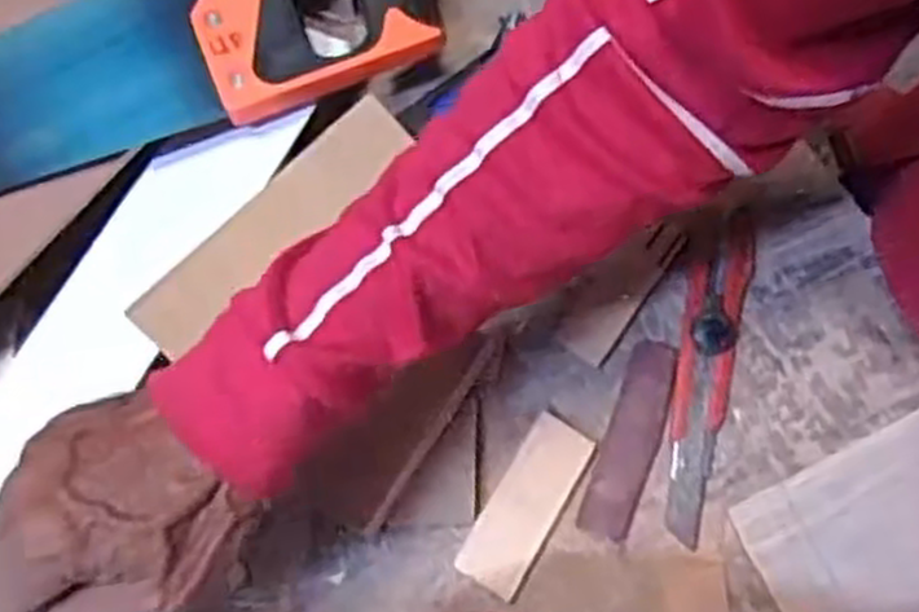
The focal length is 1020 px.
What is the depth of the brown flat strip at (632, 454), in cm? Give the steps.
Edge pixels: (666, 343), (595, 537)
True size ≈ 10.6 cm
Size in pixels = √((666 − 595)² + (537 − 343)²) = 207 px
Depth = focal length × true size / size in pixels = 1020 × 10.6 / 207 = 52.2 cm
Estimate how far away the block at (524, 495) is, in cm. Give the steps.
Edge pixels: (573, 426), (481, 586)
True size ≈ 9.1 cm
Size in pixels = √((573 − 481)² + (586 − 426)²) = 185 px
Depth = focal length × true size / size in pixels = 1020 × 9.1 / 185 = 50.2 cm
